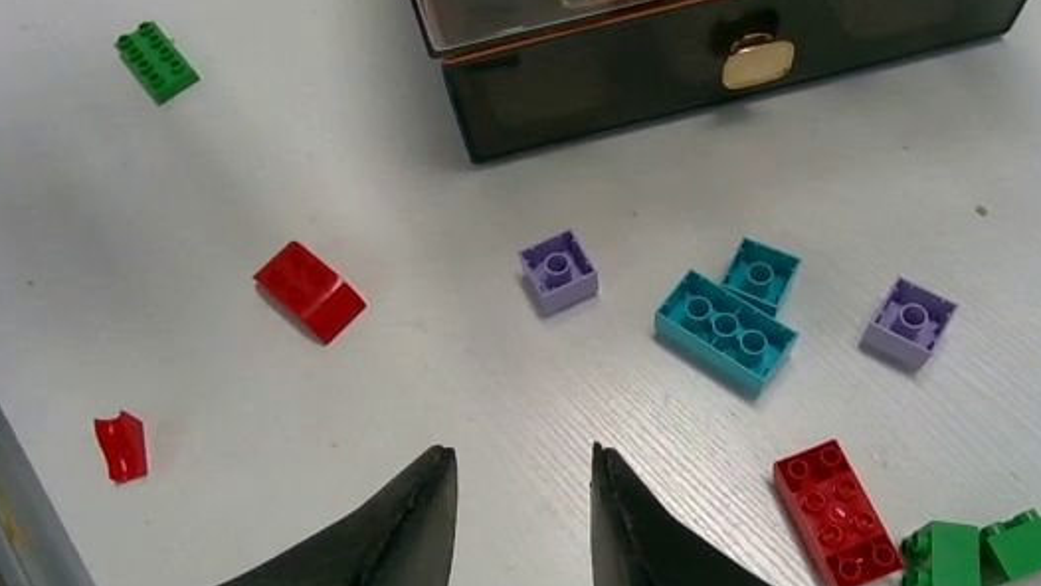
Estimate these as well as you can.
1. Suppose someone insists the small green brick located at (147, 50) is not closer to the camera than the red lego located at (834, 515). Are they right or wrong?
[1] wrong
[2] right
2
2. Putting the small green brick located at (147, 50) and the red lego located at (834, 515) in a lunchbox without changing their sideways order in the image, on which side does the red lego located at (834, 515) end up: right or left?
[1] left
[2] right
2
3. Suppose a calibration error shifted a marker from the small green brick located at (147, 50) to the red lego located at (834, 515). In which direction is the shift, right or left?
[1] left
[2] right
2
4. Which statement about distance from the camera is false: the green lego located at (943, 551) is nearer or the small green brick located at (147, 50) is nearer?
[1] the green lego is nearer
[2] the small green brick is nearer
2
